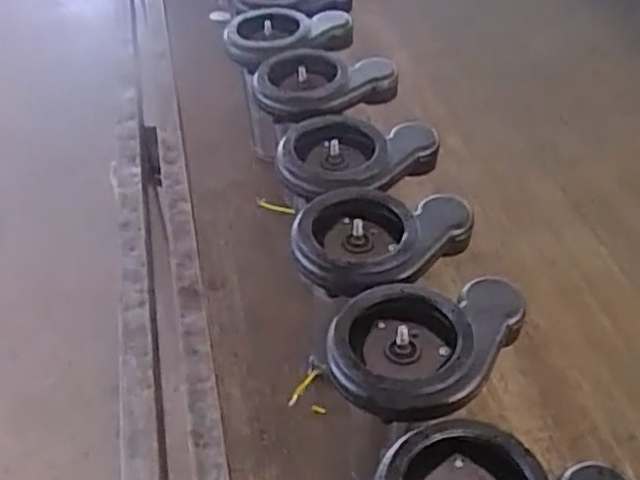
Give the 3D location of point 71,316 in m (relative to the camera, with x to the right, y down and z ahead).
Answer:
(-0.650, 0.199, 1.843)

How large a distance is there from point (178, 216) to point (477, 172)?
0.46 m

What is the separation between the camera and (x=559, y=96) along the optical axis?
109.8 cm

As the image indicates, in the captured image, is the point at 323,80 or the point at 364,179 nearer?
the point at 364,179

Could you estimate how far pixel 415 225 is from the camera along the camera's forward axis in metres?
0.63

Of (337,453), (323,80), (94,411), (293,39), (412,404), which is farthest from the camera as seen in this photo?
(94,411)

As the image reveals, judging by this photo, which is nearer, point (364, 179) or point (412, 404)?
point (412, 404)

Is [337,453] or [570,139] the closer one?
[337,453]

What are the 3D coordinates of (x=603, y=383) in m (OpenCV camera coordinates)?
(0.298, 0.151, 0.717)

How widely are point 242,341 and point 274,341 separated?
3.9cm

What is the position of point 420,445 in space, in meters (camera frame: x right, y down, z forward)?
(0.068, 0.139, 0.466)

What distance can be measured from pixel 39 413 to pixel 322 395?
117.2cm

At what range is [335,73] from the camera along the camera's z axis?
847 millimetres

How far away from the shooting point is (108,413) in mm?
1584

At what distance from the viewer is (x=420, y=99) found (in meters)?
1.11

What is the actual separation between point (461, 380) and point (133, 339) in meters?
0.44

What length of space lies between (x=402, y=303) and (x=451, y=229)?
10.2 centimetres

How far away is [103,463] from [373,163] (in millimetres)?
1111

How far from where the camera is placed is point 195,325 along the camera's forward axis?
79.0 centimetres

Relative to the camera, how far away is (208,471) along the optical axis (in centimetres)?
67.1

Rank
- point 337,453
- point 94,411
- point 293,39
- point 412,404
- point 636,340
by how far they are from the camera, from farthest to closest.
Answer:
point 94,411
point 293,39
point 636,340
point 337,453
point 412,404

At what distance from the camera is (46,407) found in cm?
165.1

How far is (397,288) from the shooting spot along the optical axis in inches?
23.10
